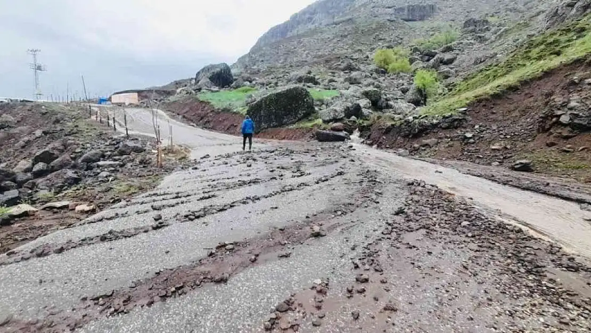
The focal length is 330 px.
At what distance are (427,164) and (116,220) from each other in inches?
500

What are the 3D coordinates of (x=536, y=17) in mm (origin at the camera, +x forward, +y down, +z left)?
(42875, -19099, -30934)

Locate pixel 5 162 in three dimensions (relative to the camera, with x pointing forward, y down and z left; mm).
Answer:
(24266, -270, 21059)

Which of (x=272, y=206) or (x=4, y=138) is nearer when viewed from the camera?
(x=272, y=206)

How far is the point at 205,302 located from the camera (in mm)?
5324

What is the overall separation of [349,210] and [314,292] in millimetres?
3960

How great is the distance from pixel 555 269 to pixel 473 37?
60.0 metres

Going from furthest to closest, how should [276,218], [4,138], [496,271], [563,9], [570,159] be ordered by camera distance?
[4,138]
[563,9]
[570,159]
[276,218]
[496,271]

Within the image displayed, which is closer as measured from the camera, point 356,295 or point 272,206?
point 356,295

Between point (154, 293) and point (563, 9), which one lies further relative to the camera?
point (563, 9)

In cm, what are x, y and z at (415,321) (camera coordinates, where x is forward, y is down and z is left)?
(482, 223, -173)

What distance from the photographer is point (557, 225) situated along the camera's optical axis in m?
8.30

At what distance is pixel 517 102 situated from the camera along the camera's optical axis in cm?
1656

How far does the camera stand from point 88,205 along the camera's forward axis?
985 cm

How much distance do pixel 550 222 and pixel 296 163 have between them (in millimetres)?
10005

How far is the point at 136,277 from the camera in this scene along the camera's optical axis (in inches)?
238

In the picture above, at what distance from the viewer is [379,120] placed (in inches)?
931

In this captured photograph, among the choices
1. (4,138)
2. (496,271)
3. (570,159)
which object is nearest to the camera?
(496,271)

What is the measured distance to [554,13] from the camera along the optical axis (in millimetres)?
26172

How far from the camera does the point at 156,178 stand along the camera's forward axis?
13.7 m

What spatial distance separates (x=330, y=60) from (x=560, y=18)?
44736 mm

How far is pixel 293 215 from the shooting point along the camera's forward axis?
9031 millimetres

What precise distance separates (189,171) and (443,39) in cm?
6271
